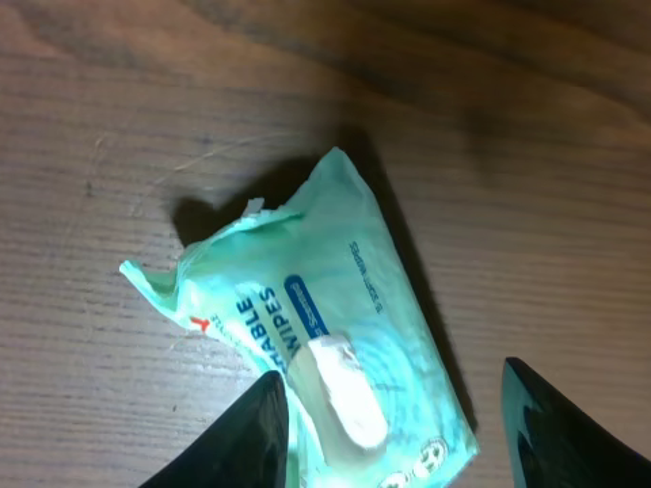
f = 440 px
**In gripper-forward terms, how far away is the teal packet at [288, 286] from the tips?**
approximately 22 millimetres

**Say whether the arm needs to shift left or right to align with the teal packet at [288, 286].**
left

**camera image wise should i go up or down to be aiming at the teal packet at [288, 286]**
up

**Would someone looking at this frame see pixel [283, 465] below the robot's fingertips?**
yes

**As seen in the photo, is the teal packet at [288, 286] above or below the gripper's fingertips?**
above

